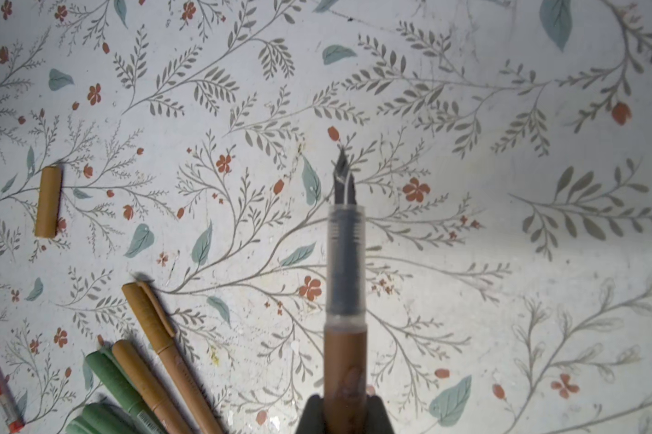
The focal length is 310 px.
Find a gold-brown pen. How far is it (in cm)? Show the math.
Position in the image: (345, 394)
Opposite edges: (324, 334), (367, 334)
Apparent size = 367 − 324 = 43 px
Actual size ≈ 1.0 cm
Distance from the camera = focal length × actual size / apparent size = 310 × 1.0 / 43 = 7.2 cm
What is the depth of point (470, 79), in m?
0.18
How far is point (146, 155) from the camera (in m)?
0.25
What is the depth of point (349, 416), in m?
0.07
